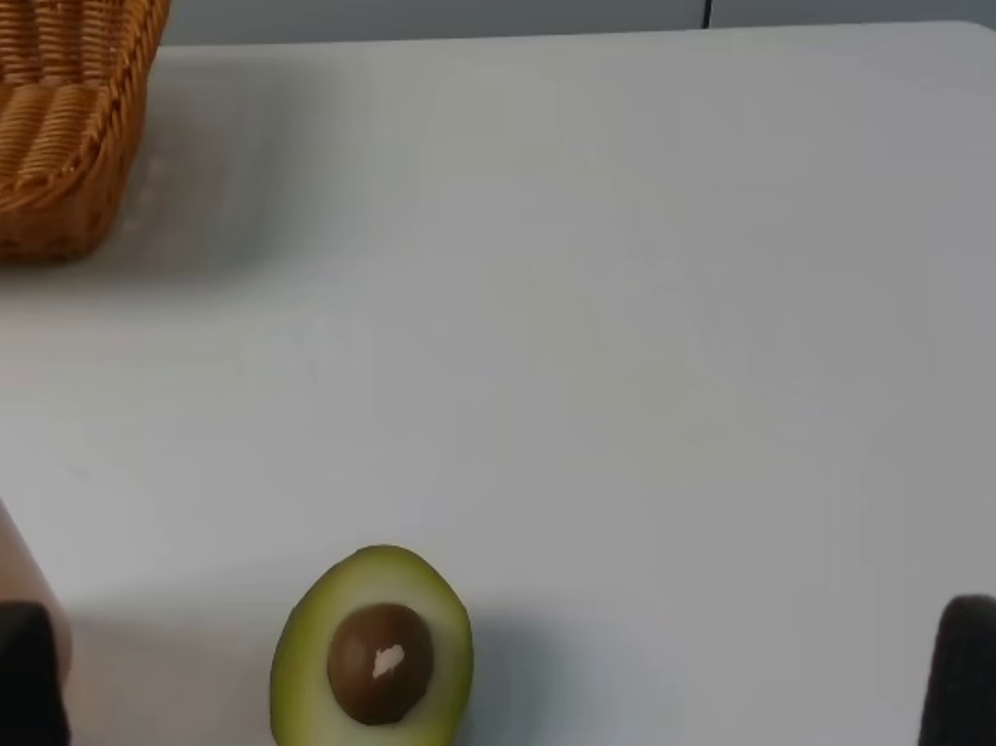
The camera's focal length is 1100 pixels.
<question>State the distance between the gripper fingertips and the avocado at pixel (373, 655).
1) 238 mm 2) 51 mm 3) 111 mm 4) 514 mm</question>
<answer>1</answer>
